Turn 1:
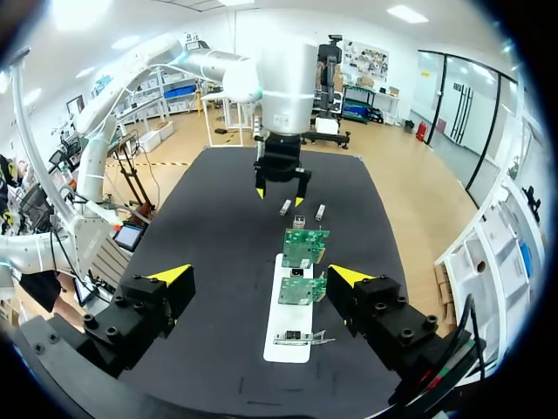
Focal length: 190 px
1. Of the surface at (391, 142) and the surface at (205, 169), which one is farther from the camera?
the surface at (391, 142)
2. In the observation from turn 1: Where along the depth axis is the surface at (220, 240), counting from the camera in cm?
approximately 42.0 cm
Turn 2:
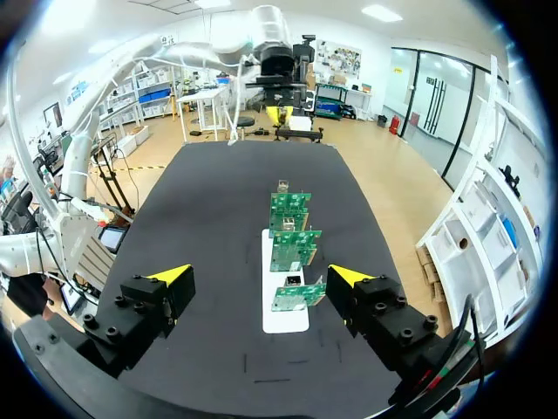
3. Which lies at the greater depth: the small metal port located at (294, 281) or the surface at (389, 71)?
the surface at (389, 71)
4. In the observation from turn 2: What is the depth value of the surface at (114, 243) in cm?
approximately 77.4 cm
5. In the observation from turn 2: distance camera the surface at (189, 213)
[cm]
approximately 45.2 cm
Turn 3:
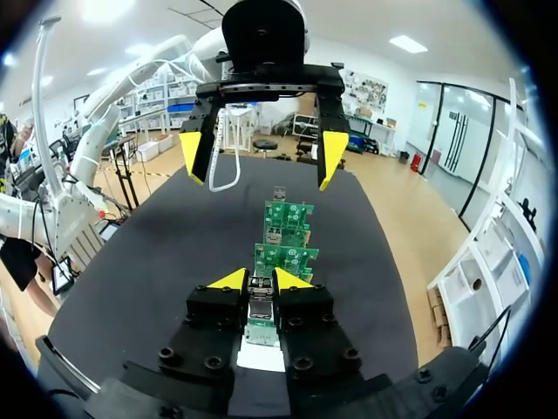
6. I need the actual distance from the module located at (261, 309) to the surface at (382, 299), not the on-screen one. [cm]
approximately 29.2 cm
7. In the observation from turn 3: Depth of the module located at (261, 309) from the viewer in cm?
approximately 11.9 cm
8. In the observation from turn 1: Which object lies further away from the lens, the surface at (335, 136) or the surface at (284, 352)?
the surface at (335, 136)
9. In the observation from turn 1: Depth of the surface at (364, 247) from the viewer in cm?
approximately 39.5 cm
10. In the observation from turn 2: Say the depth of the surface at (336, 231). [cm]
approximately 42.5 cm
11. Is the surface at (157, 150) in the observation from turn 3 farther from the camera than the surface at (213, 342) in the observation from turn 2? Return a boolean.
true
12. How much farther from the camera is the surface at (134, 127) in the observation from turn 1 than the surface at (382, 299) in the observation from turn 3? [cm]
340.3 cm
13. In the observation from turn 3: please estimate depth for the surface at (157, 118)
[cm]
approximately 398.7 cm
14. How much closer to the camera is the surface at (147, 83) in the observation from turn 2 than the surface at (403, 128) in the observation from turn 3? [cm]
52.9 cm
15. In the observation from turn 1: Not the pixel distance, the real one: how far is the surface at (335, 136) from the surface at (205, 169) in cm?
approximately 215.0 cm
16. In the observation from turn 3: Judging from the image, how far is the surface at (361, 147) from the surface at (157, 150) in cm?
approximately 413.6 cm
